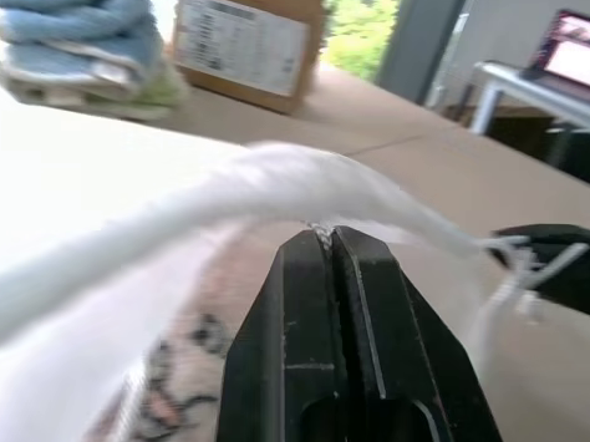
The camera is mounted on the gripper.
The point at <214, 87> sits 47.5 cm from the camera.
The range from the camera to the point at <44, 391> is 14.4 cm.
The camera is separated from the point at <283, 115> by 48.4 cm.
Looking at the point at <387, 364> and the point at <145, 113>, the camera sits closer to the point at <387, 364>.
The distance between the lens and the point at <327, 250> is 8.9 cm.
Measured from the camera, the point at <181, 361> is 17.2 cm away.
